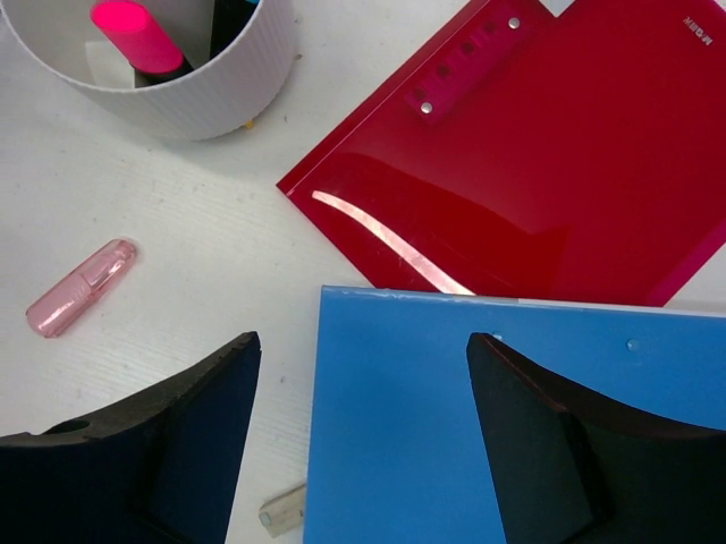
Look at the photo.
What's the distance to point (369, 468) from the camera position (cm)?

Roughly 27.7 centimeters from the viewpoint.

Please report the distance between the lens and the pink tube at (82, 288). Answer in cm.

30.4 centimeters.

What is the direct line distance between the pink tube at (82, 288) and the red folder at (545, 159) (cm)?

That's roughly 33.1 centimeters.

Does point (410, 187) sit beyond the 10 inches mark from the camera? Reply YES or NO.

YES

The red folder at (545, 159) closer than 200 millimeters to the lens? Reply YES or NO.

NO

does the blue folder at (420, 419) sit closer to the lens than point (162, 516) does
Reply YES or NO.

NO

